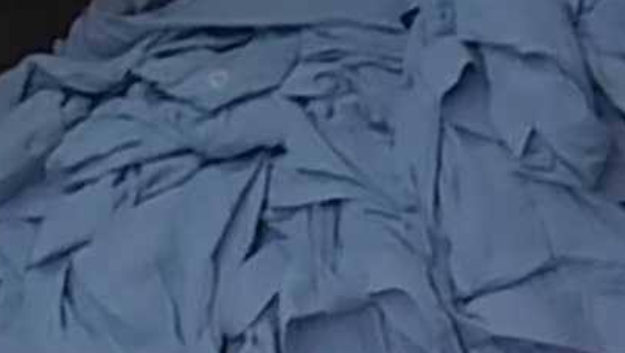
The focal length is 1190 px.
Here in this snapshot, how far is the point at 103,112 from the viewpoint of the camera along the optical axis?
0.601 metres

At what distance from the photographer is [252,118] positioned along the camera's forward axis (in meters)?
0.556

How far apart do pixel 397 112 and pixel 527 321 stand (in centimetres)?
10.9

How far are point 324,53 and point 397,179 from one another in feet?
0.249

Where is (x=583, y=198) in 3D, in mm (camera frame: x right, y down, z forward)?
(118, 9, 512)

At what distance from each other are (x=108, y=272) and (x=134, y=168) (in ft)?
0.169

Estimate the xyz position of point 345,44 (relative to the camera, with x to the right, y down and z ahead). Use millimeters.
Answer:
(16, -62, 565)

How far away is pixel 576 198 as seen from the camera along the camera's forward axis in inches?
20.18

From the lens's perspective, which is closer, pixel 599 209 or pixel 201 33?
pixel 599 209

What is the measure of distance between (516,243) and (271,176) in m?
0.120

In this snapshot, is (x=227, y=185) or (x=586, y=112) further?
(x=227, y=185)

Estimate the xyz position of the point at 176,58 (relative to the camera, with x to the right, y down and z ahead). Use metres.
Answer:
(-0.065, -0.056, 0.578)

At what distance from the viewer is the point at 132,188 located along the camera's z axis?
0.557 metres

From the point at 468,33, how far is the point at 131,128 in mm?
171

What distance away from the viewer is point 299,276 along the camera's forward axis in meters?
0.521

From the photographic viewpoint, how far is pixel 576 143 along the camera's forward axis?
50.2cm

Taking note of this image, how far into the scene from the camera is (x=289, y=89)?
0.551 metres

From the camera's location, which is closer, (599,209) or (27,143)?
(599,209)

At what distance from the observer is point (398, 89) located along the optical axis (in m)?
0.534

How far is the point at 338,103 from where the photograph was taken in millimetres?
545

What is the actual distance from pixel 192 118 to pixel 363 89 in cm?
8.1
